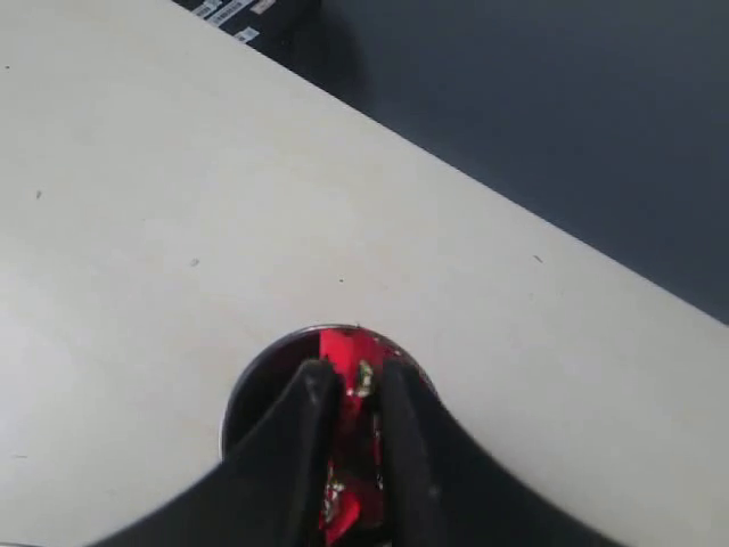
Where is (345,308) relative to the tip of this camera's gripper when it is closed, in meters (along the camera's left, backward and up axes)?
(0.008, -0.148, 0.004)

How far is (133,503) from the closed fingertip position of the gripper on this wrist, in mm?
143

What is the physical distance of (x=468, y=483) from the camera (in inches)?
2.87

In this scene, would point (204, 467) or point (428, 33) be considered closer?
point (204, 467)

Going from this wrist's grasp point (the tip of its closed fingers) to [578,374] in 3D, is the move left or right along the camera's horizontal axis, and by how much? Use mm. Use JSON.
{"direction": "right", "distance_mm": 100}

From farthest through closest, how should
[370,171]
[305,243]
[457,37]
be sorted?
[457,37]
[370,171]
[305,243]

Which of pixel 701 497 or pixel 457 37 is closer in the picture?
pixel 701 497

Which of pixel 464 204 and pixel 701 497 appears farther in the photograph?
pixel 464 204

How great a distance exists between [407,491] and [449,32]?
2.054 feet

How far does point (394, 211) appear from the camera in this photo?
11.89 inches

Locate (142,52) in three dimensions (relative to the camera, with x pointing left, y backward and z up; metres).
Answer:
(0.135, -0.347, 0.121)

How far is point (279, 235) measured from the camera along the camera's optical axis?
11.27 inches

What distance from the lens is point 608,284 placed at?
291 millimetres

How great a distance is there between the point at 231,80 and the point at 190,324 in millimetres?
162

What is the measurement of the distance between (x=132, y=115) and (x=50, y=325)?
13.0cm

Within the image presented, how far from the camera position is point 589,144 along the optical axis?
0.609 metres

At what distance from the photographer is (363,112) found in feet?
2.679

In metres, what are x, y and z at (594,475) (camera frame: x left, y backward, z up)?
(-0.097, -0.238, -0.095)

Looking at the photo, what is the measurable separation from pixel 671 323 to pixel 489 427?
0.114m

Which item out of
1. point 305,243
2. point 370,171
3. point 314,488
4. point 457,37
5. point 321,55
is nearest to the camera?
point 314,488

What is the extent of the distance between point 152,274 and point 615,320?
227mm

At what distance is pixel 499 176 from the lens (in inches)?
28.63

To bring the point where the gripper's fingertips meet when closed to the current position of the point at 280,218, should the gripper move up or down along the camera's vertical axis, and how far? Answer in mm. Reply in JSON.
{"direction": "up", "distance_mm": 48}

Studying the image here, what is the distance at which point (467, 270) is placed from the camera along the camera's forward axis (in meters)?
0.286

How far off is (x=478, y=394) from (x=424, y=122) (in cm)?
55.5

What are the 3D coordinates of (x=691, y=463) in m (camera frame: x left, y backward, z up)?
(-0.143, -0.246, -0.093)

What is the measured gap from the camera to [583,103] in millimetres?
583
